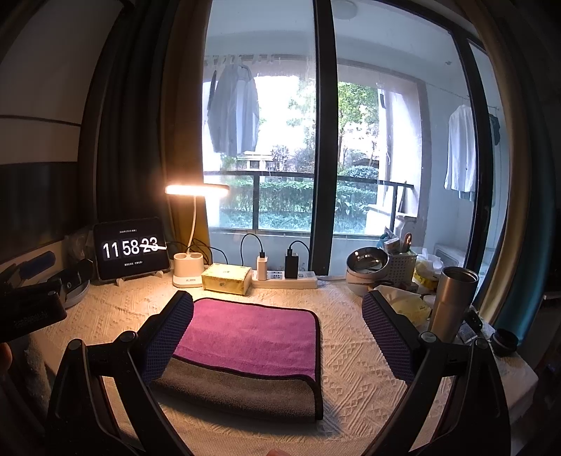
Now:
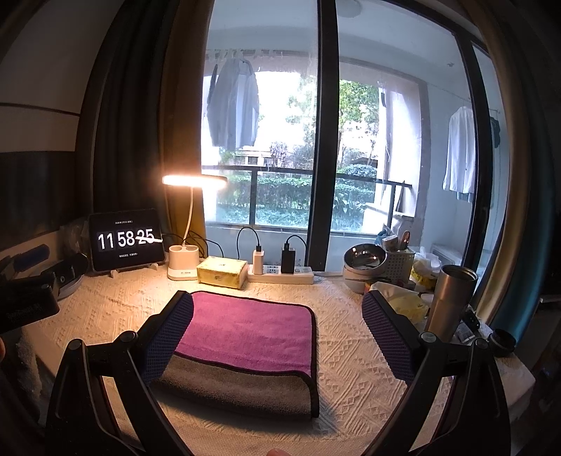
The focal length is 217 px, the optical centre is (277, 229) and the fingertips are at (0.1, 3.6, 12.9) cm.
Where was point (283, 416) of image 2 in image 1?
[288, 418]
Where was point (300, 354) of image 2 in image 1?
[304, 358]
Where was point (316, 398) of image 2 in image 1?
[320, 401]
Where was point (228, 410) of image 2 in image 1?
[235, 414]
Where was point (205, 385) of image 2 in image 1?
[212, 390]
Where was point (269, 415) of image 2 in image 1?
[274, 418]
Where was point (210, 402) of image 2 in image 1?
[218, 406]
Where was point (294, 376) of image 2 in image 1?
[299, 380]
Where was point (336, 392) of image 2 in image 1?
[340, 394]
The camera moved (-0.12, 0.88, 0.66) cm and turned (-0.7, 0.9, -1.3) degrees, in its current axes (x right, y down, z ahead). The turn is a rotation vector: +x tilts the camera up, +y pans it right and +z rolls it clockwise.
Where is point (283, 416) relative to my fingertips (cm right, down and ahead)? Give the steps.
Match in image 1: (288, 418)
Lens distortion: too large to triangulate
Estimated depth ≈ 18.9 cm
Right of the camera ≈ 0.8 cm
Down from the camera ≈ 22.4 cm
Offset = (right, down, depth) − fingertips = (0.8, 22.4, 18.9) − (0.1, 3.6, 12.9) = (0.7, 18.8, 6.0) cm
Between the fingers? no
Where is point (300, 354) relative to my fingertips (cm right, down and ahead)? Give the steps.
Match in image 1: (304, 358)
Lens distortion: too large to triangulate
Estimated depth ≈ 32.0 cm
Right of the camera ≈ 3.8 cm
Down from the camera ≈ 20.9 cm
Offset = (right, down, depth) − fingertips = (3.8, 20.9, 32.0) − (0.1, 3.6, 12.9) = (3.7, 17.3, 19.1) cm
Between the fingers? no
